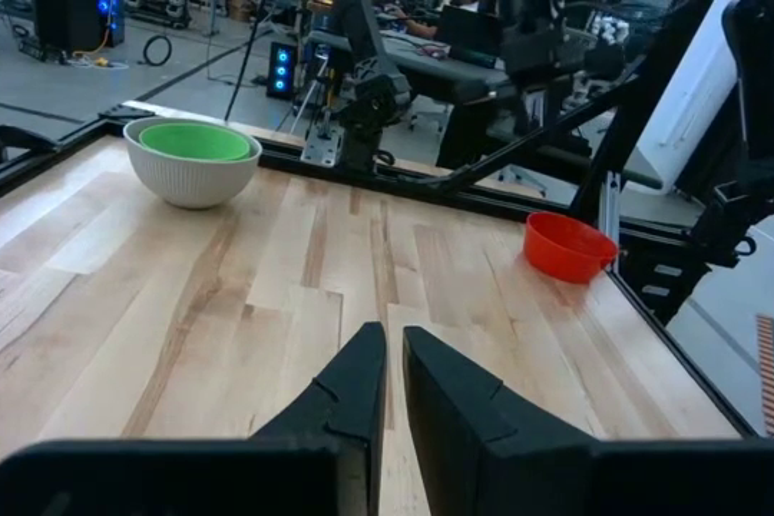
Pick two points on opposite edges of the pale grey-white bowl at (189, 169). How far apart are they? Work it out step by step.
Actual span ≈ 12.9 cm
Edges: (126, 148), (250, 179)
Span in pixels = √((250 − 126)² + (179 − 148)²) = 128 px
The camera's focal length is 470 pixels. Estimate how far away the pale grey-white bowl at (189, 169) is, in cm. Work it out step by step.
Distance from the camera = focal length × actual span / span in pixels = 470 × 12.9 / 128 = 47.4 cm
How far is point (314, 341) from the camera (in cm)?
39.0
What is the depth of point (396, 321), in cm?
43.8
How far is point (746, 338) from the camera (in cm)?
236.7
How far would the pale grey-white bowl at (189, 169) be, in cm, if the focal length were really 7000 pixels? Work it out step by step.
Distance from the camera = focal length × actual span / span in pixels = 7000 × 12.9 / 128 = 705.5 cm
